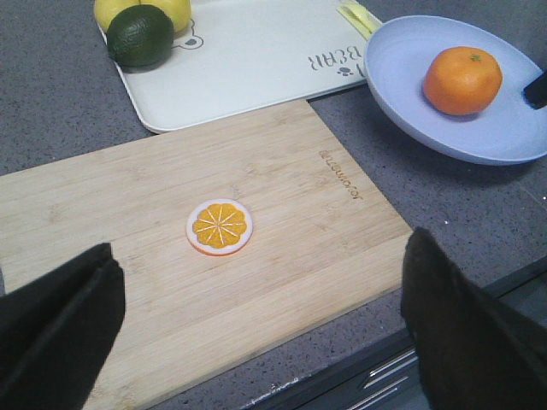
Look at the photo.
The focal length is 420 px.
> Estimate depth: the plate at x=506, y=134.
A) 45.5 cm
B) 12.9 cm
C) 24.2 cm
A
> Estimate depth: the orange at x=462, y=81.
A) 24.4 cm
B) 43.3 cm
B
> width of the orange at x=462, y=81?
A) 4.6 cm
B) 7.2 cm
B
